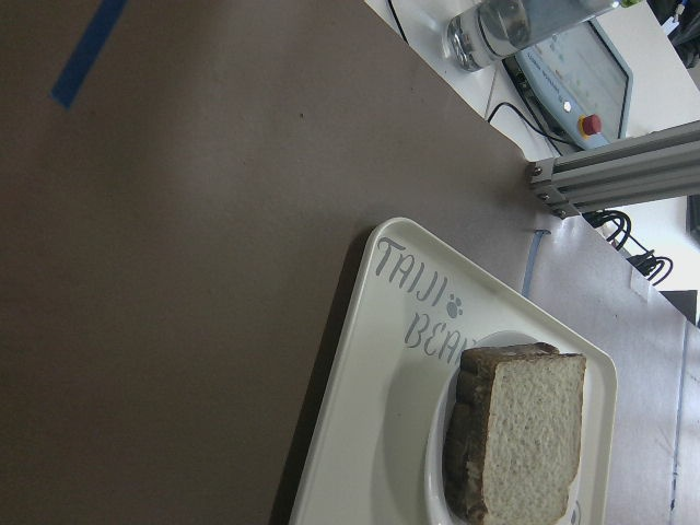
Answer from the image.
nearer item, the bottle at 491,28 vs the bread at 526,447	The bread.
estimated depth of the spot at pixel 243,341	29cm.
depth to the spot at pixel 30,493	22cm.
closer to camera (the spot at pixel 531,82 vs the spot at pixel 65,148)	The spot at pixel 65,148.
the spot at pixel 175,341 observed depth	27cm.
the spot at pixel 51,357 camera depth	23cm.
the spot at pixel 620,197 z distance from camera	47cm.
